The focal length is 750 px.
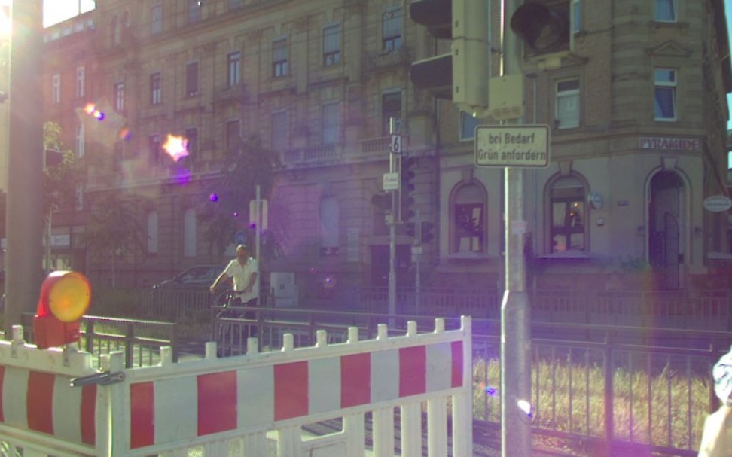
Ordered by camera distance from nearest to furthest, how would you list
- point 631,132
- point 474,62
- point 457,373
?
1. point 474,62
2. point 457,373
3. point 631,132

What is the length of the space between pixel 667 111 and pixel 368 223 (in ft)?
42.0

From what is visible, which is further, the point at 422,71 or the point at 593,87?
the point at 593,87

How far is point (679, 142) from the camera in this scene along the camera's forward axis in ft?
92.0

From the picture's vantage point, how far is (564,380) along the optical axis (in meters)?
9.47

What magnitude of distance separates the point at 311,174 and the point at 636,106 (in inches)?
585

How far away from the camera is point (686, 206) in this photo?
28.2 m

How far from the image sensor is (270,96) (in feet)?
125

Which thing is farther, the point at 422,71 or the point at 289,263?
the point at 289,263

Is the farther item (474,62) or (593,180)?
(593,180)

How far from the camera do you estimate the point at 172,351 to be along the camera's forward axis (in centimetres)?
1255

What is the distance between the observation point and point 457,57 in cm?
431

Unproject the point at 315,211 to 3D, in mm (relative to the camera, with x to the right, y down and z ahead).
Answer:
(-2454, -815, 36201)

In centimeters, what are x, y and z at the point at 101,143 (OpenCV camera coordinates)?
(-1696, -531, 4681)

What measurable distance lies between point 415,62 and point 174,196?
1545 inches

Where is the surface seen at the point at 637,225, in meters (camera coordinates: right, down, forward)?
(9.46, -0.09, 27.59)

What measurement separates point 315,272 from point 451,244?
733 centimetres

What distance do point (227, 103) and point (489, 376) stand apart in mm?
31805

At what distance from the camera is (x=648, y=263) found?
2701 centimetres

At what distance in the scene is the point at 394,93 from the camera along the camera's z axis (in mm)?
34106

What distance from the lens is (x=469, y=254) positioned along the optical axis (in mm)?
30706

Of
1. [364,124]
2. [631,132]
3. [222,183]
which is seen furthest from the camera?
[364,124]

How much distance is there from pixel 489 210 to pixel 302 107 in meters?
11.3
